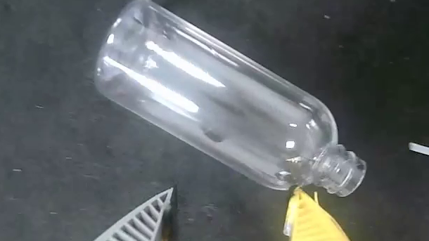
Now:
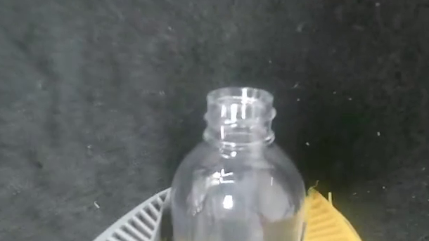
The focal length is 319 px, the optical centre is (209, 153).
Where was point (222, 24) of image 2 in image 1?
out of view
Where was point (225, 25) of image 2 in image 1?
out of view
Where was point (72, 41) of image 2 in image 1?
out of view
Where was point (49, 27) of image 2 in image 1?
out of view
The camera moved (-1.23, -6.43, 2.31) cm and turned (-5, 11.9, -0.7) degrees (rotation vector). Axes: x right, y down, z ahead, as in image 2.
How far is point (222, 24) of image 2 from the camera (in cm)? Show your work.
Match in image 1: out of view, so can't triangulate
Depth ≈ 11.2 cm
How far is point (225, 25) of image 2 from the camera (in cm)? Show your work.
Match in image 1: out of view, so can't triangulate
Depth ≈ 11.2 cm
